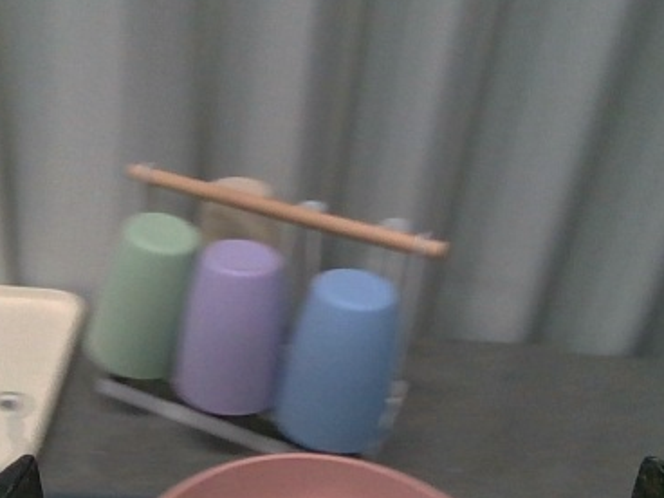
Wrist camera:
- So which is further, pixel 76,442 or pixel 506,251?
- pixel 506,251
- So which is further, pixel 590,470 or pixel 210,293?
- pixel 590,470
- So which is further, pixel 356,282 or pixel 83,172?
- pixel 83,172
